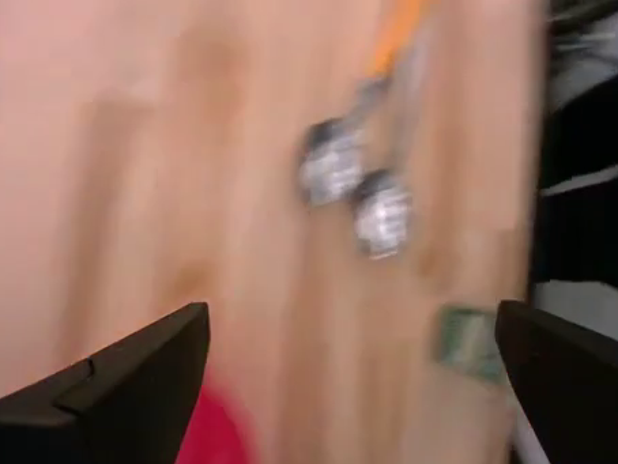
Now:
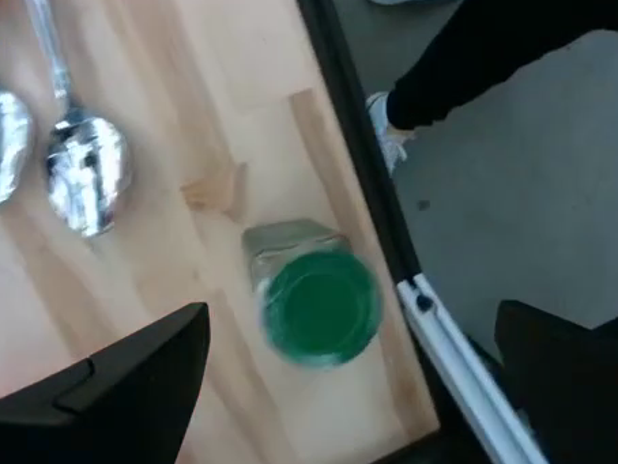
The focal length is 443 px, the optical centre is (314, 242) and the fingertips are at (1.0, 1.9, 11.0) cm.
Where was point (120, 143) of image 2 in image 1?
[409, 205]
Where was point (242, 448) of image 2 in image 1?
out of view
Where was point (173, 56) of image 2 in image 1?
[452, 171]
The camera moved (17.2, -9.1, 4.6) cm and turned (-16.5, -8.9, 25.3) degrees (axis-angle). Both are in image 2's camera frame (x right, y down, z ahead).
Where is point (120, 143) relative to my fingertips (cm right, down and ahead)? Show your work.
In image 1: (409, 205)
Lens distortion: small
Corrected for the turn = (409, 205) rotated by (16.5, 8.9, -25.3) degrees = (435, 9)
Parallax in x = 435 - 120 = 315 px
Pixels from centre = 435 - 314 = 121 px
Depth = (focal length · move right - pixels from centre · move ahead) / parallax = (443 · 17.2 - 121 · 4.6) / 315 = (7619.6 - 556.6) / 315 = 7063 / 315 = 22.4 cm
Right of the camera = (x - centre x) · depth / focal length = (120 - 314) · 22.4 / 443 = -9.8 cm
Down from the camera = (y - centre y) · depth / focal length = (143 - 242) · 22.4 / 443 = -5.0 cm
Offset = (right, down, depth) - fingertips = (-9.8, -5.0, 22.4) - (1.0, 1.9, 11.0) = (-10.8, -6.9, 11.4) cm
Between the fingers? no
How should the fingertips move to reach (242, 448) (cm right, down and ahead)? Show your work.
In image 1: out of view, so can't triangulate
Depth ≈ 27.1 cm
Right of the camera = (x - centre x) · depth / focal length = (242 - 314) · 27.1 / 443 = -4.4 cm
Down from the camera = (y - centre y) · depth / focal length = (448 - 242) · 27.1 / 443 = 12.6 cm
Offset = (right, down, depth) - fingertips = (-4.4, 12.6, 27.1) - (1.0, 1.9, 11.0) = (-5.4, 10.7, 16.1) cm
Between the fingers? no
